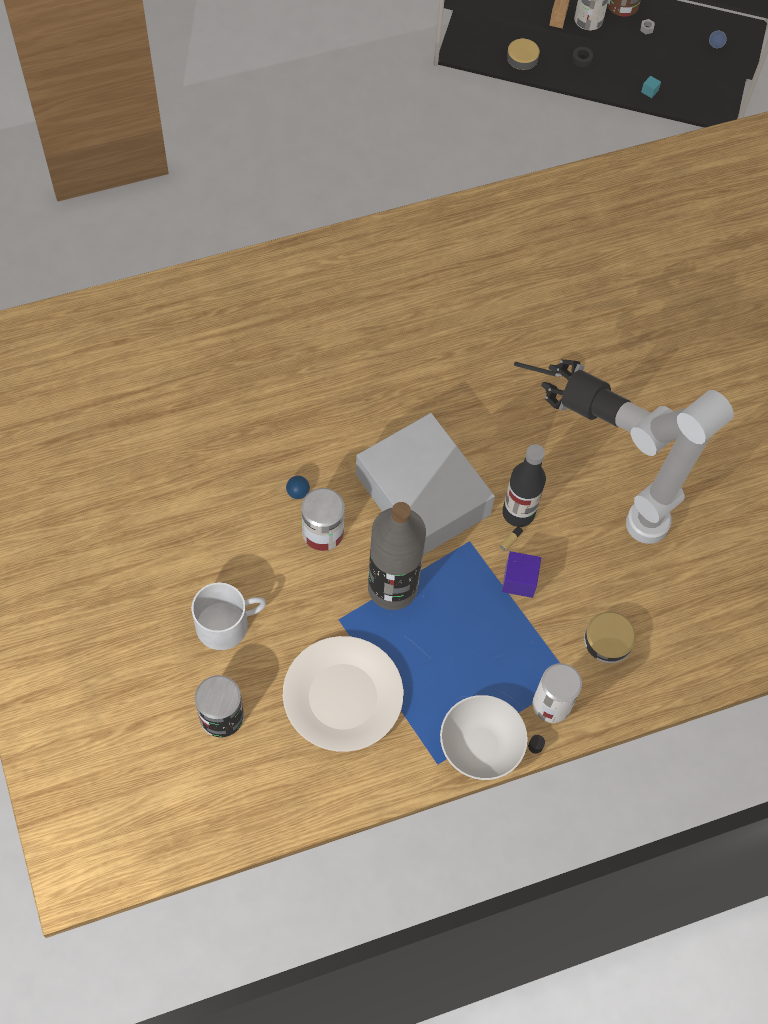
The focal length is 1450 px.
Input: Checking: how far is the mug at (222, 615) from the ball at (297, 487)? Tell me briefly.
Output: My estimate is 27 cm.
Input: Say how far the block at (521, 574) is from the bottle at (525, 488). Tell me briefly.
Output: They're about 15 cm apart.
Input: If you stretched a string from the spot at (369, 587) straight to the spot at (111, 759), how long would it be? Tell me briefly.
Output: Around 52 cm, point to point.
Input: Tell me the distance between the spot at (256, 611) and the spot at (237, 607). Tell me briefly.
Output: Just about 4 cm.
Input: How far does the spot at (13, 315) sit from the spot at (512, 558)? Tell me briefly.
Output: 106 cm or so.
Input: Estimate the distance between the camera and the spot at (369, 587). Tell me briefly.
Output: 252 cm from the camera.
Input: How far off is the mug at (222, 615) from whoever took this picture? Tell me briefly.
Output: I'd estimate 251 cm.
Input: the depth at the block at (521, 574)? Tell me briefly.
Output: The block at (521, 574) sits about 251 cm away.
